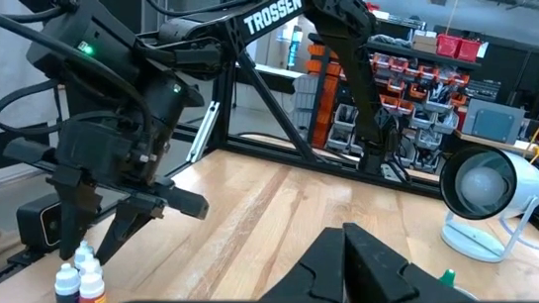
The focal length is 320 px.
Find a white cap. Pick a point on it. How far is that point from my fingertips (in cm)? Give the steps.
Where the fingertips would meet: pixel (342, 235), depth ≈ 10.9 cm
White cap: pixel (68, 280), depth ≈ 26.7 cm
Forward = object depth - fingertip depth = 26.7 - 10.9 = 15.8 cm
Right of the fingertips ≈ -21.4 cm
Down from the fingertips ≈ 6.5 cm
Straight-line distance = sqrt(forward^2 + right^2 + down^2) = sqrt(15.8^2 + (-21.4)^2 + 6.5^2) = 27.4 cm
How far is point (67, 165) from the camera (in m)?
0.274
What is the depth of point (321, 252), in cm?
8.2
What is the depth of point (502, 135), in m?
2.052
